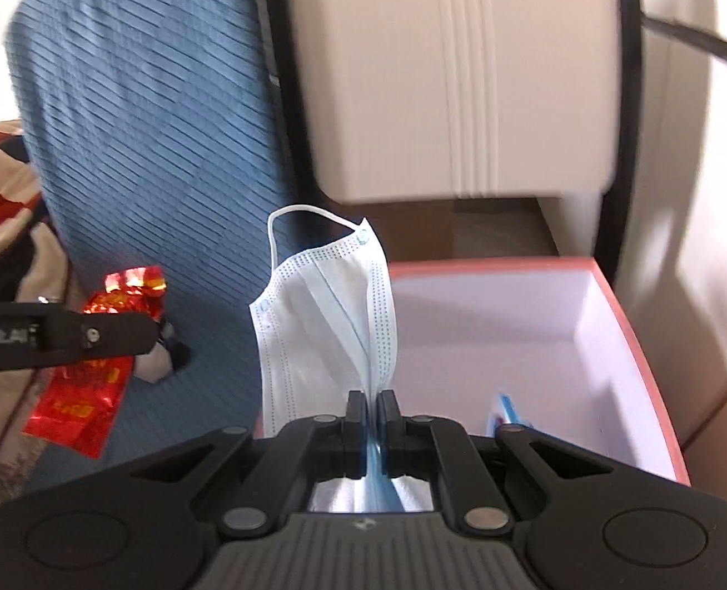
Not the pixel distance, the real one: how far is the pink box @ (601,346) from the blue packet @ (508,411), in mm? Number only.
147
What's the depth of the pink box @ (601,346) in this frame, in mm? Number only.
364
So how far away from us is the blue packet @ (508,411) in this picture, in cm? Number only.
30.0
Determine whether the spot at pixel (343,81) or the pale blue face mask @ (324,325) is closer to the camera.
pale blue face mask @ (324,325)
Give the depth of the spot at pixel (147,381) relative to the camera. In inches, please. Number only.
19.2
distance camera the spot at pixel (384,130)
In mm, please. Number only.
355
